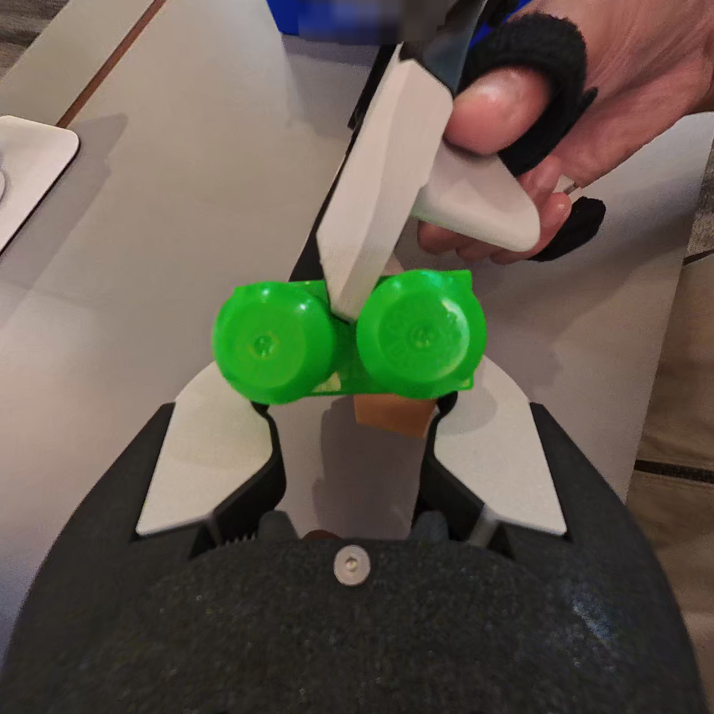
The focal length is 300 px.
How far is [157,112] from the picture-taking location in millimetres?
314

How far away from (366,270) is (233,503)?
0.057 metres

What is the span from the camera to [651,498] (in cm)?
18.3

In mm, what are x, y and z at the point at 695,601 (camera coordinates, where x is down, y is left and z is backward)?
(120, -166, -147)

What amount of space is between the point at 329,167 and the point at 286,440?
0.222m

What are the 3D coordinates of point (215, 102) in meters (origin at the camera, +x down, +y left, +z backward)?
(-0.256, 0.143, -0.302)

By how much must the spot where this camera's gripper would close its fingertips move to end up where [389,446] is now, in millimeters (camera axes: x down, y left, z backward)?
(64, -21, -39)

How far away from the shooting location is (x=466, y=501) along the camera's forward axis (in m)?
0.064

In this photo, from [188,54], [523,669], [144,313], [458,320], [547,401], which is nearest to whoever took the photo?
[523,669]

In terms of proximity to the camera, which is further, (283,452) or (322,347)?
(283,452)

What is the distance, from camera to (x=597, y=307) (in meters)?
0.183

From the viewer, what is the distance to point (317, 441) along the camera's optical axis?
0.191m

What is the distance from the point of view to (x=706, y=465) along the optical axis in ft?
0.553

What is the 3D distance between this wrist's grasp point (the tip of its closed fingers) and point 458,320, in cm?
8.6

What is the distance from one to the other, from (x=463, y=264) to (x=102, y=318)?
29.0 centimetres

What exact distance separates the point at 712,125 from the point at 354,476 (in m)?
0.333

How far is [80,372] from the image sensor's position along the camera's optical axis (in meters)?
0.238

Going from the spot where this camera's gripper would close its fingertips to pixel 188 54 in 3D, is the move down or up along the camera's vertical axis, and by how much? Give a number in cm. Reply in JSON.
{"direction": "up", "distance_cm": 32.6}

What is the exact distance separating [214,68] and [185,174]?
141 millimetres

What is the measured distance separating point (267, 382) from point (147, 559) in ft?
0.122

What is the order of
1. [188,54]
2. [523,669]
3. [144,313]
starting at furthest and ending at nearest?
[188,54] → [144,313] → [523,669]

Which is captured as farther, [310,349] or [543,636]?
[310,349]

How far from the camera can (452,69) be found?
2.71 inches

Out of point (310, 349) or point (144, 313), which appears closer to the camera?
point (310, 349)

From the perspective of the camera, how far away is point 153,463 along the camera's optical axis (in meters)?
0.070

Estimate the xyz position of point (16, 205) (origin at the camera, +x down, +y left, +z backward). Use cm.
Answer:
(-15.5, 34.8, -30.6)

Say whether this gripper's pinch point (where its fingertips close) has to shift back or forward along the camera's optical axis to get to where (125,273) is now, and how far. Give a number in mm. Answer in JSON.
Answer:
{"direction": "forward", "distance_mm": 116}
